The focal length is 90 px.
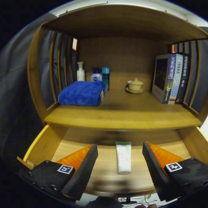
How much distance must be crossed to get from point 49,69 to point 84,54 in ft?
0.906

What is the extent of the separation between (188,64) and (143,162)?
18.62 inches

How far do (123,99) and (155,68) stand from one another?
285 mm

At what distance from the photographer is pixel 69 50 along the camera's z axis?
0.373 meters

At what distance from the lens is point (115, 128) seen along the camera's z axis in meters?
0.233

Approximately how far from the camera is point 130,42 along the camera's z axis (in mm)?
406

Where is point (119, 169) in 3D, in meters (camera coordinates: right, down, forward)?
(0.033, 0.213, 0.203)

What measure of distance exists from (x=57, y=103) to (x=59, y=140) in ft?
0.548

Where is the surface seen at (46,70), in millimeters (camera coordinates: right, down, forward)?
(-663, -423, 843)

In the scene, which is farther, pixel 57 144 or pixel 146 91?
pixel 146 91

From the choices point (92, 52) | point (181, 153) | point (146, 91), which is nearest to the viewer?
point (181, 153)

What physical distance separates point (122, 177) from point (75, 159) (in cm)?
20.8

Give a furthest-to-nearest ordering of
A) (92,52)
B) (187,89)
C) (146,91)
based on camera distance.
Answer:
(146,91) → (92,52) → (187,89)

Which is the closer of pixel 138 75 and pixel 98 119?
pixel 98 119

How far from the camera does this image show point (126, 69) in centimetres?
49.5

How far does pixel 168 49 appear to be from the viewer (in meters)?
0.372

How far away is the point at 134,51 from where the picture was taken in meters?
0.432

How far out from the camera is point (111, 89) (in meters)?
0.548

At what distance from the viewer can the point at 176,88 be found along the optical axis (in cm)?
30.6

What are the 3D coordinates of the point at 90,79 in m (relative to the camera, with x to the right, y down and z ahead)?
(-0.077, -0.154, 0.504)

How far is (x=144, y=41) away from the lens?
1.271 ft

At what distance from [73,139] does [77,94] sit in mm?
204

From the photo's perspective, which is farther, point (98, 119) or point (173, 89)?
point (173, 89)
